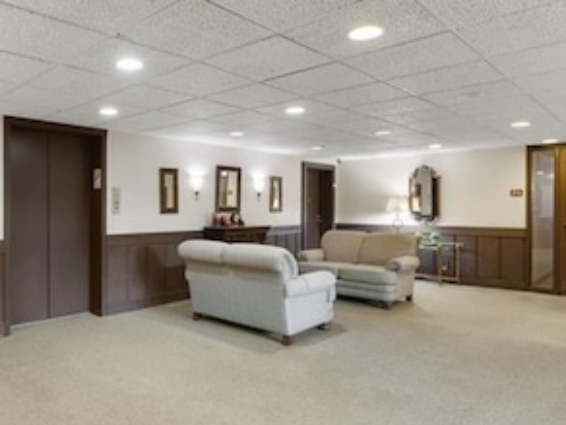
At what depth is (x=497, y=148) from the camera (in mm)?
8680

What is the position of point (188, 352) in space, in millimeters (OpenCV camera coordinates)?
(-910, 1298, 4280)

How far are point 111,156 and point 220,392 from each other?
348 cm

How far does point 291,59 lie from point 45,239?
3.75 metres

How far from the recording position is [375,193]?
9853mm

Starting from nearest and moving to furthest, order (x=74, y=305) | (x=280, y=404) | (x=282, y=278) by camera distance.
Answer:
(x=280, y=404) → (x=282, y=278) → (x=74, y=305)

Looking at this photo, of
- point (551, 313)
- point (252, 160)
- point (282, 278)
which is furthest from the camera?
point (252, 160)

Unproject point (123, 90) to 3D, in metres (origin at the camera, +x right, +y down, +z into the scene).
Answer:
(-1.34, -1.00, 3.73)

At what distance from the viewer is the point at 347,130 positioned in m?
6.32

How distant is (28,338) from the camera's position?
14.4 ft

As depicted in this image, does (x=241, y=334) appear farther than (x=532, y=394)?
Yes

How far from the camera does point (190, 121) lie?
524cm

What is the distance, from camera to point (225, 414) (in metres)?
3.04

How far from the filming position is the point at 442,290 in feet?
27.0

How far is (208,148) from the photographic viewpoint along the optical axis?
706 cm

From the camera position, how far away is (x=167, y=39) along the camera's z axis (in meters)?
2.69

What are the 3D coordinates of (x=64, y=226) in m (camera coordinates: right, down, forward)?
(-2.72, 0.17, 5.44)

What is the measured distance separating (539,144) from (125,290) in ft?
22.0

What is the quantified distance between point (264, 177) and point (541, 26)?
5.63 metres

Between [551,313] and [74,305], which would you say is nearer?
[74,305]

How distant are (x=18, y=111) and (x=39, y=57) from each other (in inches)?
74.3

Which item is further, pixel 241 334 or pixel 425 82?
pixel 241 334

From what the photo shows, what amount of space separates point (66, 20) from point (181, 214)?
4488 mm
